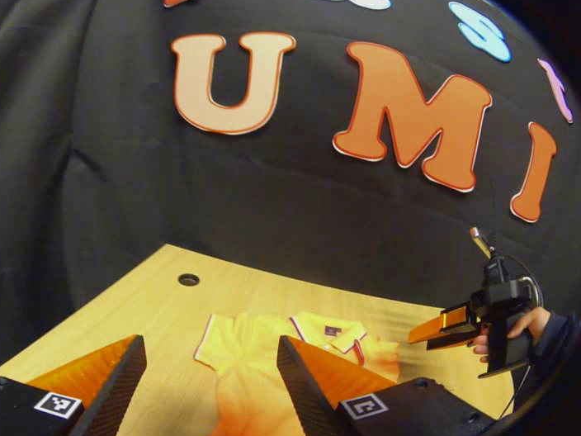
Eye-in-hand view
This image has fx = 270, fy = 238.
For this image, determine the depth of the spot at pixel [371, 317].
65.2 cm
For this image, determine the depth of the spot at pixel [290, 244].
71.1 cm
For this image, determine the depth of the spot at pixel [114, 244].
67.9 cm
